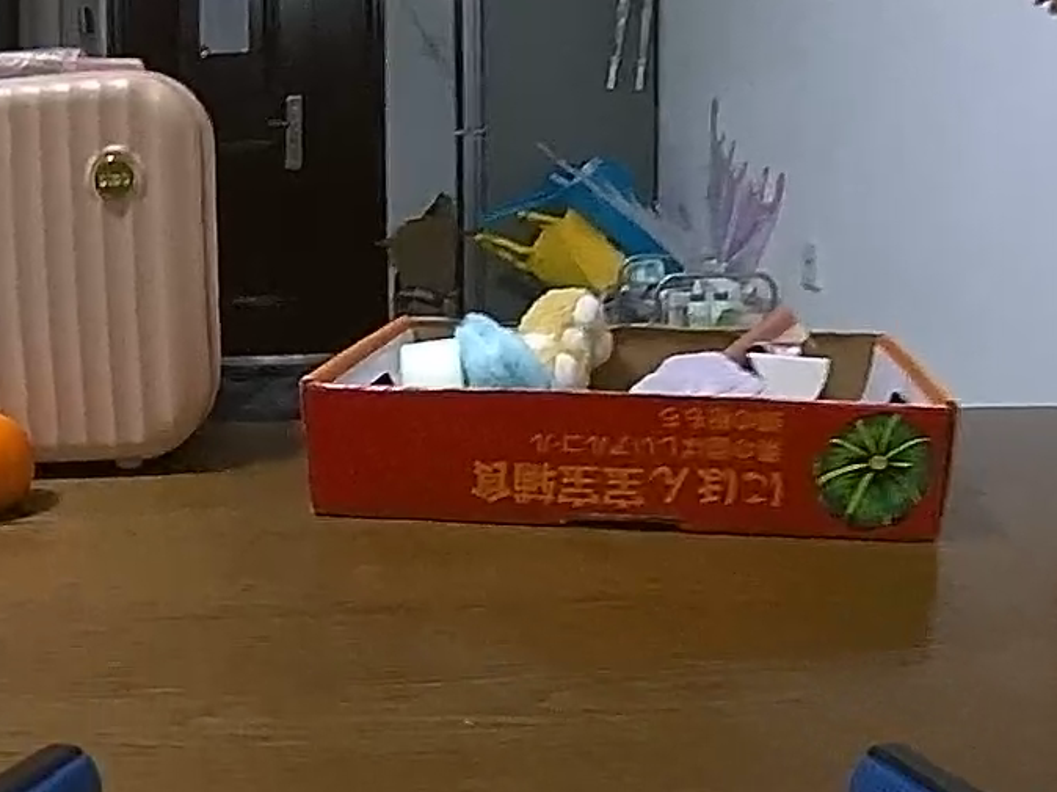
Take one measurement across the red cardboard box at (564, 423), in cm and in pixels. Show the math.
Actual size: about 32.7 cm
Edge pixels: (303, 412), (952, 441)
Apparent size = sqrt((952 - 303)^2 + (441 - 412)^2) = 650 px
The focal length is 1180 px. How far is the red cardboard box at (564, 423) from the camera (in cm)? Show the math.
Depth = focal length * actual size / apparent size = 1180 * 32.7 / 650 = 59.4 cm
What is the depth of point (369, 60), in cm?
478.2
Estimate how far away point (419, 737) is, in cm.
38.6
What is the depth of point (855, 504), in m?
0.562
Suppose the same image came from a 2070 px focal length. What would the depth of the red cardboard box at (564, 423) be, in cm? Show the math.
Depth = focal length * actual size / apparent size = 2070 * 32.7 / 650 = 104.1 cm
